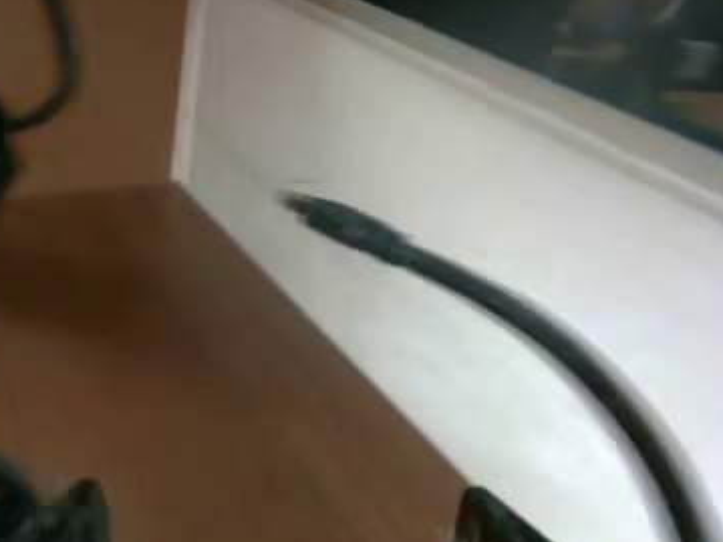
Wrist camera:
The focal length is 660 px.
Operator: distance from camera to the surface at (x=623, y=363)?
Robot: The depth is 55.8 centimetres.
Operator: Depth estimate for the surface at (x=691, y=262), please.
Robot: Estimated at 50.5 centimetres.
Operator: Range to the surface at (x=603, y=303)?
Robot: I'd say 56.4 centimetres.
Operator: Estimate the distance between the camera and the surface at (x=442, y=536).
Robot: The surface at (x=442, y=536) sits about 64.0 centimetres away.
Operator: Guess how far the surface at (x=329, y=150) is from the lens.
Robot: 81.2 centimetres from the camera.
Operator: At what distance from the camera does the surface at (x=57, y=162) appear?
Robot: Approximately 98.6 centimetres.
